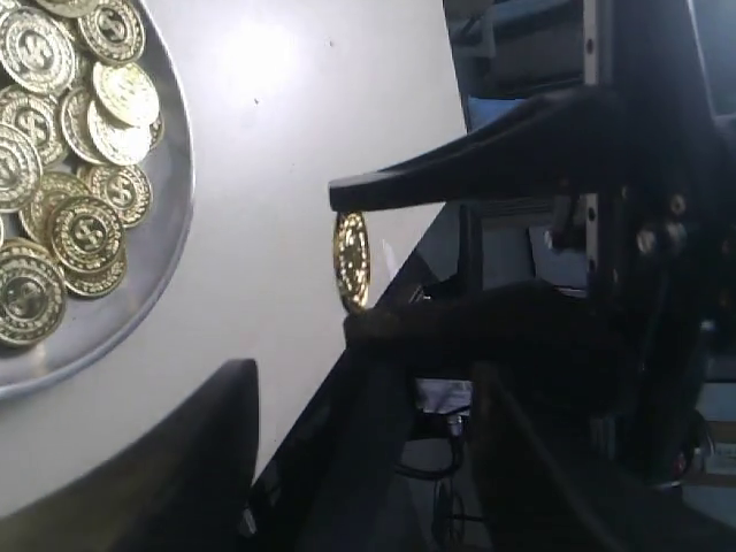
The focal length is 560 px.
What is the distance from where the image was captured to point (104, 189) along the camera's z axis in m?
0.252

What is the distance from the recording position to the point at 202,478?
83mm

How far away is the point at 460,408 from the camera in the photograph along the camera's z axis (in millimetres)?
480

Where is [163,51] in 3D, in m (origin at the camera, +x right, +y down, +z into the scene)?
(-0.099, -0.097, 0.279)

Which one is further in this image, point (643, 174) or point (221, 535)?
point (643, 174)

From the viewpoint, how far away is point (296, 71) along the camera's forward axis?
414 mm

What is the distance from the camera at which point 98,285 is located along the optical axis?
0.800 ft

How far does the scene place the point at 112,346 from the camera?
23.8 cm

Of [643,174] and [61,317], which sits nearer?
[643,174]

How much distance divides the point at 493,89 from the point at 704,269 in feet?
9.668

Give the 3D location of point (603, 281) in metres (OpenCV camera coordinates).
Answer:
(0.066, 0.009, 0.158)

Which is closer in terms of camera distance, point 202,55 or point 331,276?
point 202,55

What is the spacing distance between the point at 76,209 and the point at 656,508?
0.764 ft

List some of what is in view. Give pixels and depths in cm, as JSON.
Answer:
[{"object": "plate", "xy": [161, 277], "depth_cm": 27.1}]

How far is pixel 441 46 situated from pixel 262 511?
605 millimetres

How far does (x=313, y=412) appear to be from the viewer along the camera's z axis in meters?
0.397

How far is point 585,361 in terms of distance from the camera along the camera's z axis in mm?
149

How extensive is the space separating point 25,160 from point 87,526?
199 millimetres
